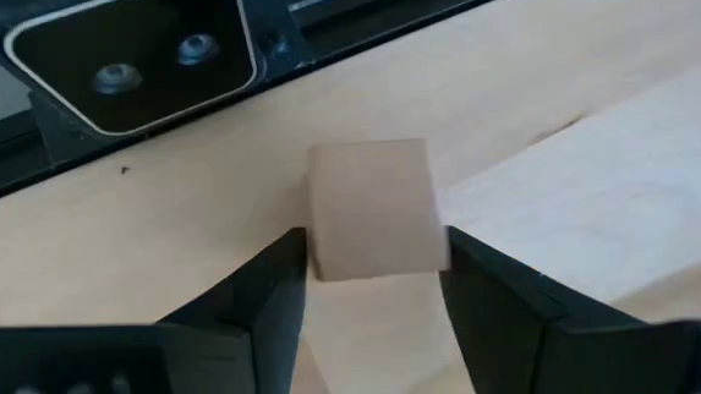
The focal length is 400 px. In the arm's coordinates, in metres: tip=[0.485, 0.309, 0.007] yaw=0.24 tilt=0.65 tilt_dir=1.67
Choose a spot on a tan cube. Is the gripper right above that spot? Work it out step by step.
Tan cube: pixel (376, 209)
Going straight down, the gripper lands at: (377, 241)
Offset right in the image ~ -0.004 m
Offset up in the image ~ 0.004 m
Image right, in the arm's axes = (cos(yaw), sin(yaw)) = (cos(0.24), sin(0.24)) = (0.971, 0.238)
Image up, in the arm's axes = (-sin(yaw), cos(yaw)) = (-0.238, 0.971)
Move = offset right * image right + offset up * image up = -0.004 * (0.971, 0.238) + 0.004 * (-0.238, 0.971) = (-0.005, 0.003) m
Goal = tip + move = (0.485, 0.309) + (-0.005, 0.003) = (0.480, 0.312) m
Distance to move = sqrt((-0.005)**2 + 0.003**2) = 0.006 m
Lined up (within 0.02 m)? 0.006 < 0.02, so yes
